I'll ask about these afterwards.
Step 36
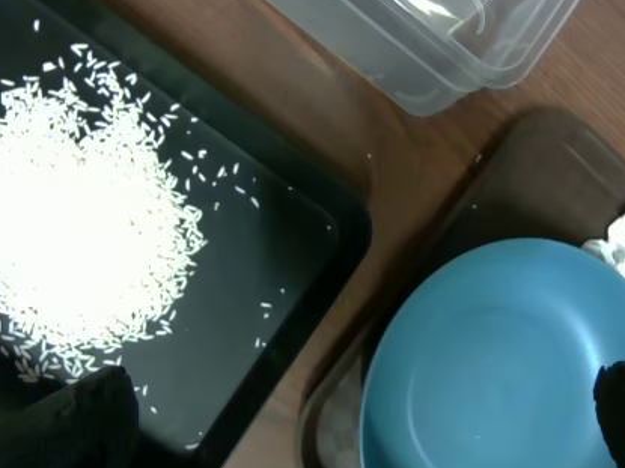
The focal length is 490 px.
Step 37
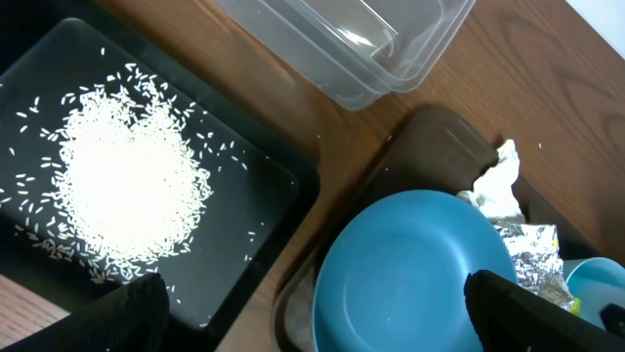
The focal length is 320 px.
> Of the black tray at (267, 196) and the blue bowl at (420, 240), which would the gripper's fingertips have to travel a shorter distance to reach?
the black tray
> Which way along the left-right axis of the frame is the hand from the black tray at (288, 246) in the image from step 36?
right
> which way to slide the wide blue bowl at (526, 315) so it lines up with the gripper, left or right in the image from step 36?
left
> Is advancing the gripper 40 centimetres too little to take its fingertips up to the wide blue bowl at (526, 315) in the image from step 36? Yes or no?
no
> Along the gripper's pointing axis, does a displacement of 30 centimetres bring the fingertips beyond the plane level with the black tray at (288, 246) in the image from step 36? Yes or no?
yes
